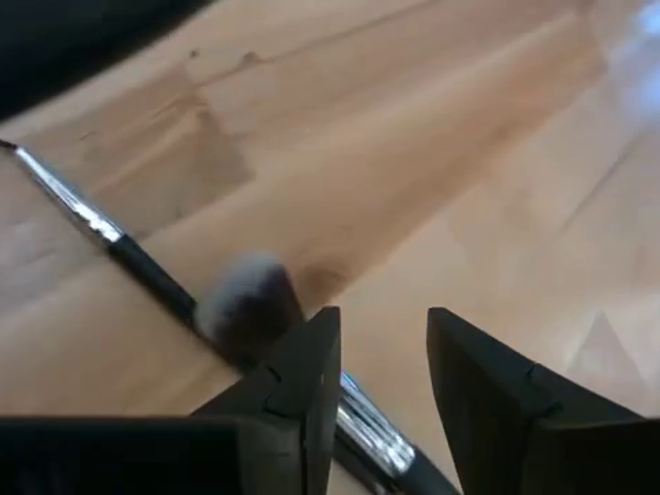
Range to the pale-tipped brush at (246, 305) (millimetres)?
123 millimeters
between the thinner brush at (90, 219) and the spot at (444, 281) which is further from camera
the spot at (444, 281)
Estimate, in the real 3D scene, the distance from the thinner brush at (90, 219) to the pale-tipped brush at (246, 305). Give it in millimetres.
44 millimeters
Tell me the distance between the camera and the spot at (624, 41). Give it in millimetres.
300 millimeters
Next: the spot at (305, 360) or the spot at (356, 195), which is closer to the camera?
the spot at (305, 360)
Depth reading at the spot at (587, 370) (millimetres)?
190 millimeters
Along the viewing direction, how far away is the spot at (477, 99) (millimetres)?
201 millimeters
